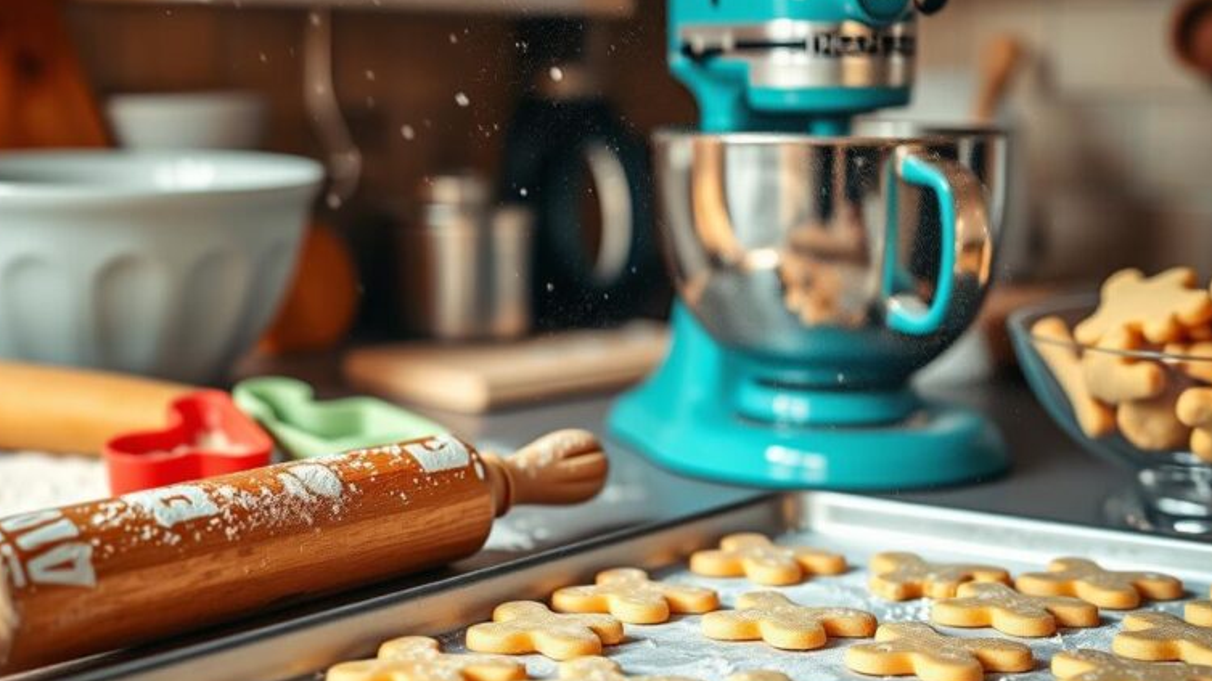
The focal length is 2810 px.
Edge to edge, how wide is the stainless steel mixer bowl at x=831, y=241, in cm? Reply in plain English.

The breadth of the stainless steel mixer bowl at x=831, y=241 is about 19.4 cm.

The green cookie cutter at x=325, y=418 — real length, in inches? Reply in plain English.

Lengthwise, the green cookie cutter at x=325, y=418 comes in at around 5.1 in.

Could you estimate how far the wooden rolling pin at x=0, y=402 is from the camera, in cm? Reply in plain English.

The wooden rolling pin at x=0, y=402 lies at roughly 170.4 cm from the camera.

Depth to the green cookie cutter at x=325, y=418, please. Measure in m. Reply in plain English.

The camera is separated from the green cookie cutter at x=325, y=418 by 1.687 m.

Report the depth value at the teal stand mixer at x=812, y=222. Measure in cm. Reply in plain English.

The teal stand mixer at x=812, y=222 is at a depth of 164.0 cm.

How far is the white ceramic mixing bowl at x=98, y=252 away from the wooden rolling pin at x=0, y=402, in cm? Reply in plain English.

The Euclidean distance from the white ceramic mixing bowl at x=98, y=252 to the wooden rolling pin at x=0, y=402 measures 12.7 cm.

